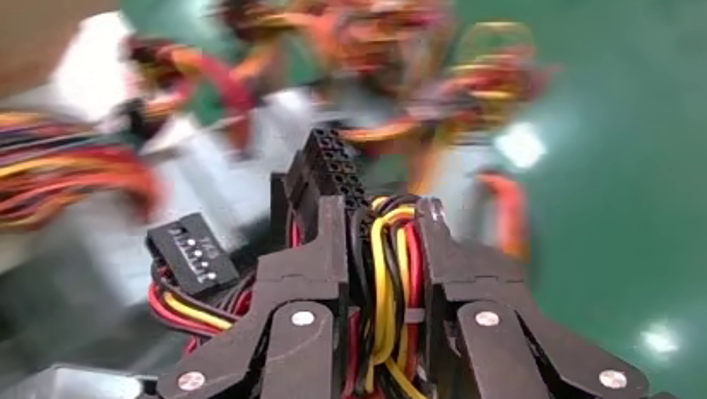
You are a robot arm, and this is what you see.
Measured from the camera, the spot at pixel (651, 26) is 2.873 m away.
Of the spot at pixel (430, 161) and the spot at pixel (88, 69), the one with the larger depth is the spot at pixel (88, 69).
In camera coordinates, the spot at pixel (670, 69) has a depth of 2.758 m.
The camera sees the spot at pixel (305, 105) at a depth of 0.520 m.
The spot at pixel (584, 4) appears at a camera distance of 2.738 m.
The spot at pixel (314, 279) is at a depth of 0.124 m.
